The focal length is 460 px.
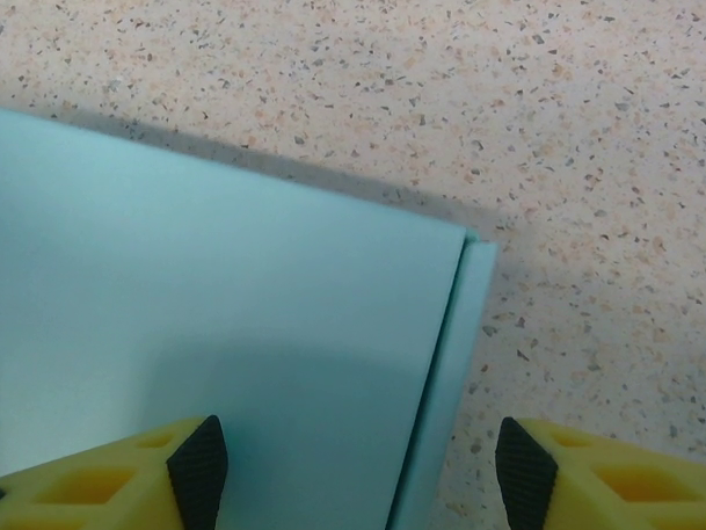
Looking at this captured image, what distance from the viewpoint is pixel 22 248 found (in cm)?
11.5

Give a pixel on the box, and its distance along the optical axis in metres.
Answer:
(213,281), 0.108 metres

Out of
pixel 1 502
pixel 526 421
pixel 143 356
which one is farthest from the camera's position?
pixel 143 356

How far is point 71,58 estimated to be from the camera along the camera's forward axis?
186 mm

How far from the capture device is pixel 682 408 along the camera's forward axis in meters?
0.13

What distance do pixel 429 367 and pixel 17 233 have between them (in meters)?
0.11

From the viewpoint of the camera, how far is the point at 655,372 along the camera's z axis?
0.430 feet

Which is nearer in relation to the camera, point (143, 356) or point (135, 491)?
point (135, 491)

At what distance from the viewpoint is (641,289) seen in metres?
0.14

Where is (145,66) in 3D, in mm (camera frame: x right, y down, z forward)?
(-83, -79, 182)

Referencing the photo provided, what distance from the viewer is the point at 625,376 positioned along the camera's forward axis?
132 mm

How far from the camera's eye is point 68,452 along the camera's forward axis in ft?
0.34

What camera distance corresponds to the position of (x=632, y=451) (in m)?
0.07

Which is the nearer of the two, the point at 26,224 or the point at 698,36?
the point at 26,224

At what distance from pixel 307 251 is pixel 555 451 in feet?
0.21

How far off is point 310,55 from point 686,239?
0.15 m

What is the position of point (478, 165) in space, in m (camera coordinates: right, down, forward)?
(0.043, -0.034, 0.157)

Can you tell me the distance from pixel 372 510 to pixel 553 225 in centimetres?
10.4
